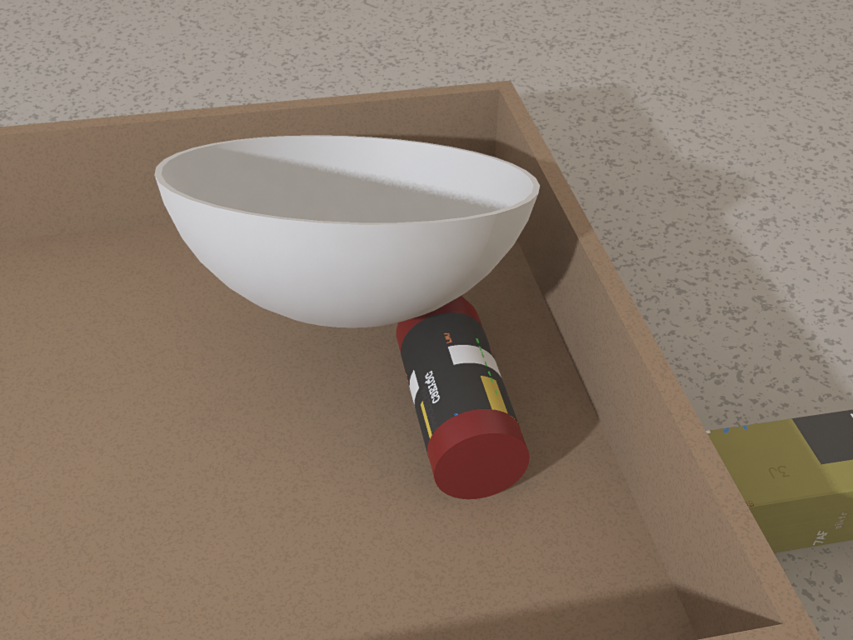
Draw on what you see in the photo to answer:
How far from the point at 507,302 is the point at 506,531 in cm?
16.2

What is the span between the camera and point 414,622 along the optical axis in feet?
1.372

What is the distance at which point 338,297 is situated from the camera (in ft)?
1.392

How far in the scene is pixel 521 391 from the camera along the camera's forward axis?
521 millimetres

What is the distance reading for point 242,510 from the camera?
461 mm

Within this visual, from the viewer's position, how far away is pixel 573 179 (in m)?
0.678

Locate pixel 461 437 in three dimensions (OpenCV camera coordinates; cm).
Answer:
(1.5, 5.2, 44.0)

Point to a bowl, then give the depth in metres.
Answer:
(342,253), 0.404 metres

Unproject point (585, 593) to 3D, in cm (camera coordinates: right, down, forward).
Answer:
(6.8, 11.8, 42.9)

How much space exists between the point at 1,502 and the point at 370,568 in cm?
17.7

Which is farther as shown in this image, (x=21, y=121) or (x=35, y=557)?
(x=21, y=121)

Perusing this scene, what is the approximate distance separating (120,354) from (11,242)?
0.441 feet

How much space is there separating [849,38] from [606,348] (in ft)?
1.704

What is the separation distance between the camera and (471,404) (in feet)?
1.481

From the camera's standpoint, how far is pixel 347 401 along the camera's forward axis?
0.515m

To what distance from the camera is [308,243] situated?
0.402m

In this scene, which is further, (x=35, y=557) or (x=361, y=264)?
(x=35, y=557)

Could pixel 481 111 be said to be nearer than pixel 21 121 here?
Yes
